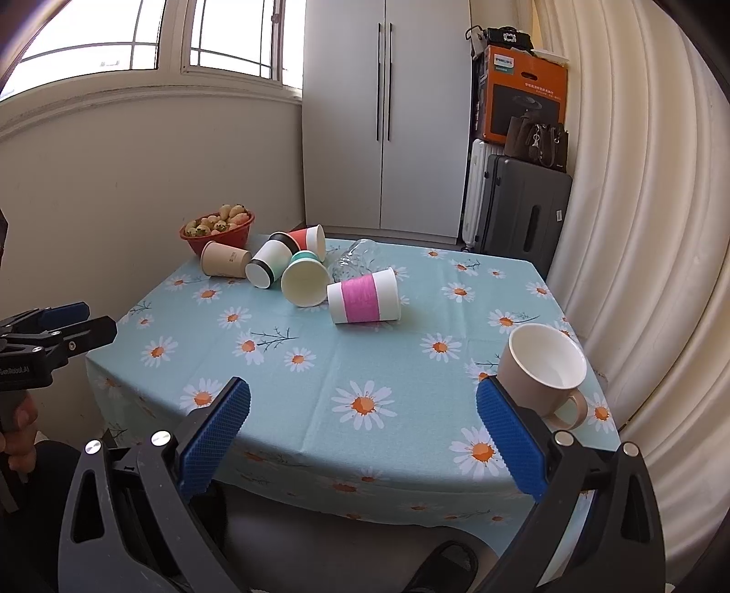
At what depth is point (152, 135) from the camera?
55.4 cm

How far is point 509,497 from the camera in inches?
8.49

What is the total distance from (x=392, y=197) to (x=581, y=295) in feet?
3.952

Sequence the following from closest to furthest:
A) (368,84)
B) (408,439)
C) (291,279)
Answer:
(408,439)
(291,279)
(368,84)

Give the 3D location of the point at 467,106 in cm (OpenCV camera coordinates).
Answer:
(60.4, -111.3, 121.5)

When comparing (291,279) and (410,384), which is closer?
(410,384)

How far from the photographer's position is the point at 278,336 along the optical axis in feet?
1.218

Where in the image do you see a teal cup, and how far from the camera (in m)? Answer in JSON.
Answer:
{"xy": [305, 281], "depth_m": 0.410}

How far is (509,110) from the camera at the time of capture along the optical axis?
965 mm

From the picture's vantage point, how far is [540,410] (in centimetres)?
22.9

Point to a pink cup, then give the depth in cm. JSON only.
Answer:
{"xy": [363, 297], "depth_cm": 36.0}

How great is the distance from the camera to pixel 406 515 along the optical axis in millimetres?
293

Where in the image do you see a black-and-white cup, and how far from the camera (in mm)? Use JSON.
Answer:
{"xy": [269, 263], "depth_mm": 450}

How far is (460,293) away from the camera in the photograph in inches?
18.23

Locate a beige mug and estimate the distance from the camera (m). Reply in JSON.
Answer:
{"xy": [543, 370], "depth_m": 0.283}

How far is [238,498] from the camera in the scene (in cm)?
50.4

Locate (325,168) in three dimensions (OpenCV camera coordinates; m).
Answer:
(-0.220, -0.843, 1.601)

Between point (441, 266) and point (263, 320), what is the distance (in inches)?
13.94

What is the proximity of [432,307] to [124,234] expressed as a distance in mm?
827

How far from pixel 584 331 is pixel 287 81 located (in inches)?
78.73

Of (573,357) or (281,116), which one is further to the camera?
(281,116)

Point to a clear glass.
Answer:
(354,260)

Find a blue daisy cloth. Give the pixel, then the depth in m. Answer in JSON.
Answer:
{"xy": [365, 356], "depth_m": 0.344}
